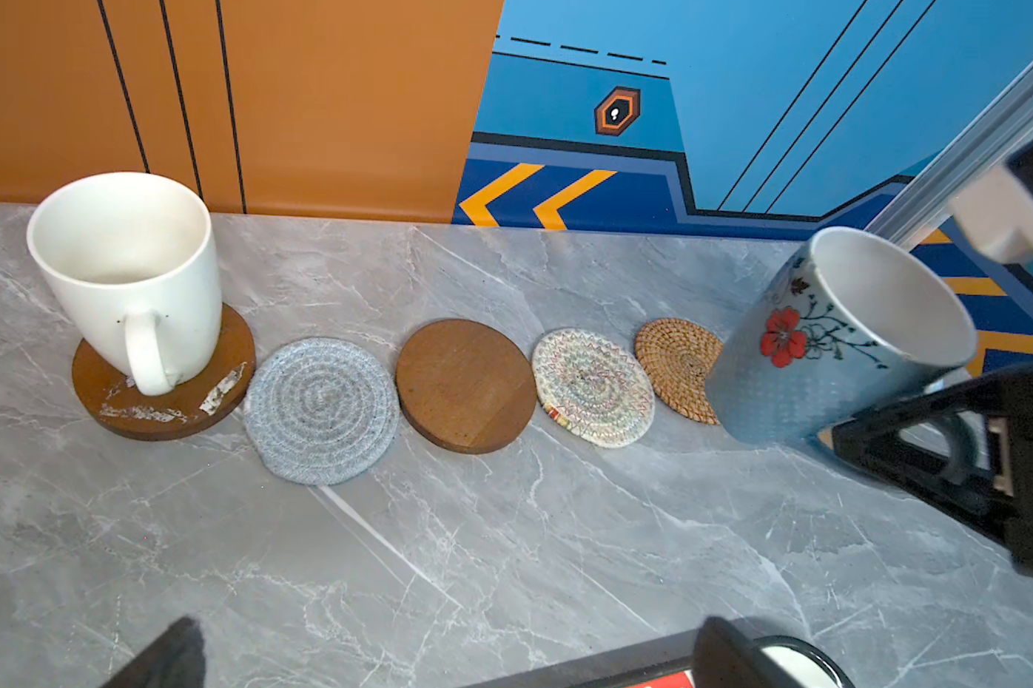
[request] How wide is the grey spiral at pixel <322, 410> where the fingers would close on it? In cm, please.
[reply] ~10.3 cm
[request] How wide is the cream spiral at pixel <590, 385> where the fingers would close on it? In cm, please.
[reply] ~10.9 cm
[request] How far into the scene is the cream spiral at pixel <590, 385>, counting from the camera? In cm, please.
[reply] ~40.6 cm
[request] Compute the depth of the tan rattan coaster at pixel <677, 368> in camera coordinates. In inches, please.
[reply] ~17.4 in
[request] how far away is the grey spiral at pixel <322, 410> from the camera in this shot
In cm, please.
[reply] ~34.2 cm
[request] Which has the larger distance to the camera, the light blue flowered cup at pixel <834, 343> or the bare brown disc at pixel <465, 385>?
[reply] the bare brown disc
